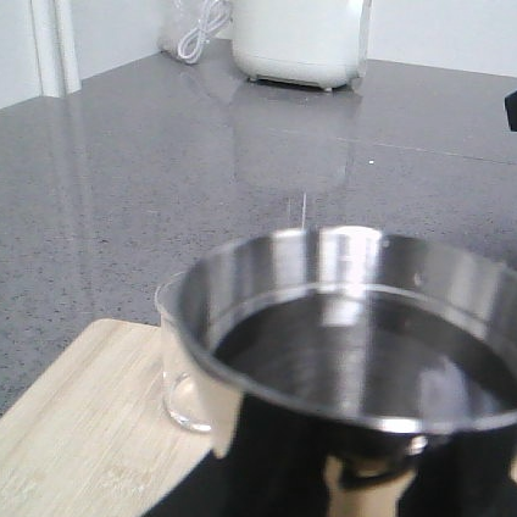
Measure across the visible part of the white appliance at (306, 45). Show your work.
Actual span ~ 20.5 cm
Opposite edges: (233, 45), (366, 45)
Span in the image = 366 - 233 = 133 px
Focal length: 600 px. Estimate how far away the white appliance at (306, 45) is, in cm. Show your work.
Distance from the camera = focal length * actual span / span in the image = 600 * 20.5 / 133 = 92.5 cm
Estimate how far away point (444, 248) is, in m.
0.112
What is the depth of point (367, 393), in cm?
11.2
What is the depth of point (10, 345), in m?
0.335
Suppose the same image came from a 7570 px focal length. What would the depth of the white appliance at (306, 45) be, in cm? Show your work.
Distance from the camera = focal length * actual span / span in the image = 7570 * 20.5 / 133 = 1166.8 cm
